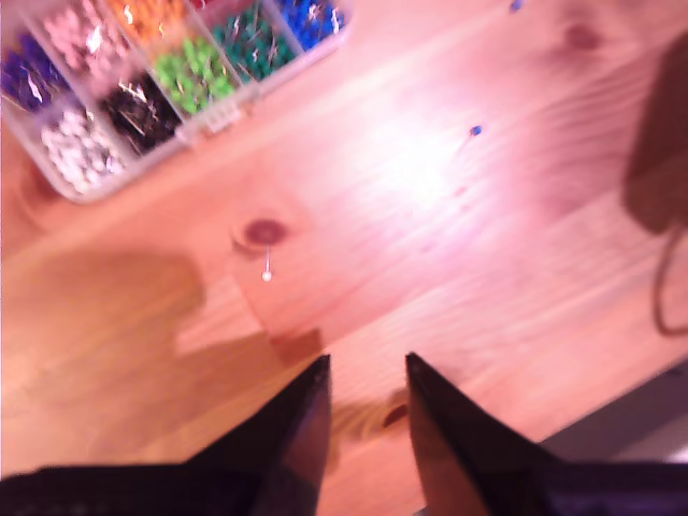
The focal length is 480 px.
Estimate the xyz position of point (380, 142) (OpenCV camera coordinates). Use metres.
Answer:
(0.012, -0.050, 0.201)

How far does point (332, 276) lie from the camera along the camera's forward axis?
0.667 ft

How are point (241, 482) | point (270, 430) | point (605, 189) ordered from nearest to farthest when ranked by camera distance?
point (241, 482) < point (270, 430) < point (605, 189)

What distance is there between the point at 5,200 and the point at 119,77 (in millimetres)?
65

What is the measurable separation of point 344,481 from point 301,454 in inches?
5.03

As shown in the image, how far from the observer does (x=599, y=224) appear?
0.707 ft

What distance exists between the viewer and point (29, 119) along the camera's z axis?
17.8 cm

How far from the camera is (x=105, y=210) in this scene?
0.191 metres

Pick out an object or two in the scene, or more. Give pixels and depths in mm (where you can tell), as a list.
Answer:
- dark knot [266,230]: 199 mm
- clear compartment box [152,87]
- pale-headed pin [267,275]: 200 mm
- table [452,270]: 209 mm

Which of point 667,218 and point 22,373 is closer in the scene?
point 22,373

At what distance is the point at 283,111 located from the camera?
196mm

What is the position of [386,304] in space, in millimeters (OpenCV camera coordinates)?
(15, 17, 207)

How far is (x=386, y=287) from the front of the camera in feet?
0.677

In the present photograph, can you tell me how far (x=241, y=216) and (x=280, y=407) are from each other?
4.42 inches

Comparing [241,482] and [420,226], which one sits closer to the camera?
[241,482]

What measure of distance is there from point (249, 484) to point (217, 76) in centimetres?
15.6

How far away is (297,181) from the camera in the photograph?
19.8 cm

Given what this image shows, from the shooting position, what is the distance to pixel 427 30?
0.200 m
